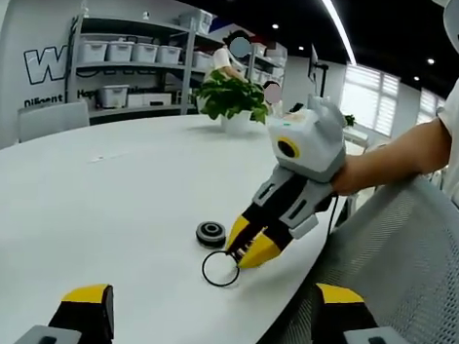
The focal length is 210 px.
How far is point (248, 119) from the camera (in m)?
0.96
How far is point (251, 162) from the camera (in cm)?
63.3
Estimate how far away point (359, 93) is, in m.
4.19
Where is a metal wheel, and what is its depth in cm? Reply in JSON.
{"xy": [211, 233], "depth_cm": 28.7}
